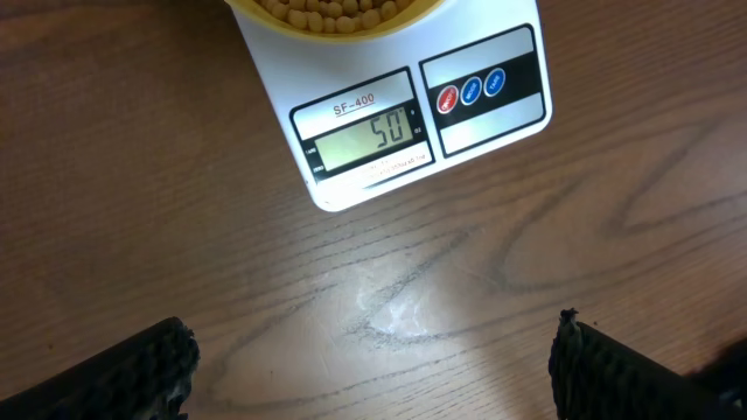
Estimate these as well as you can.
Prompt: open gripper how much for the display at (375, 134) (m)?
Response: The display at (375, 134) is roughly 0.018 m across.

